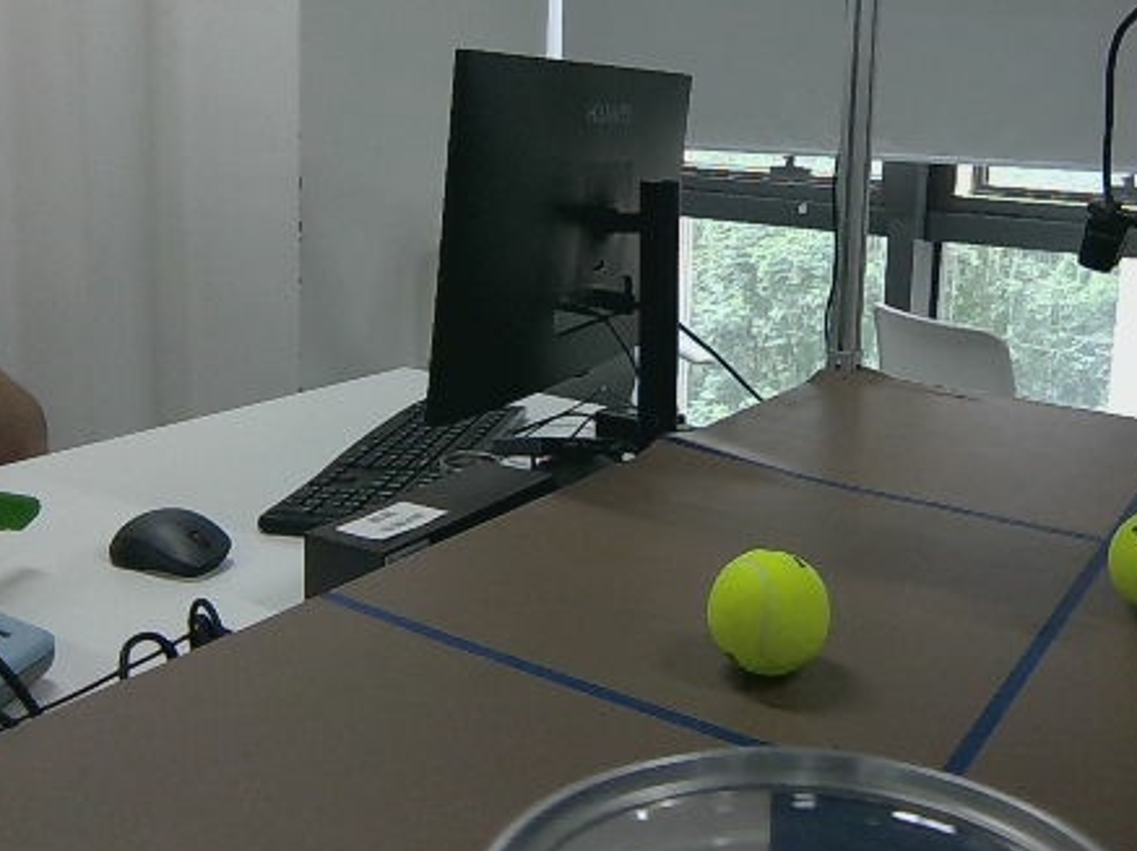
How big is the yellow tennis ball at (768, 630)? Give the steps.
Physical size ~ 6.6 cm
Endpoints: (768, 550), (768, 675)
Size in pixels = 675 - 550 = 125 px
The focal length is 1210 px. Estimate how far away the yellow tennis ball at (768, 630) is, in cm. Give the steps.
Distance from the camera = focal length * physical size / size in pixels = 1210 * 6.6 / 125 = 63.9 cm
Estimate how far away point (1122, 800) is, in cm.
56.6
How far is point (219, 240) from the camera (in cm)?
237.9
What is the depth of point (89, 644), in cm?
88.3
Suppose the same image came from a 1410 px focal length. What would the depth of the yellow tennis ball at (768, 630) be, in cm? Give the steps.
Distance from the camera = focal length * physical size / size in pixels = 1410 * 6.6 / 125 = 74.4 cm
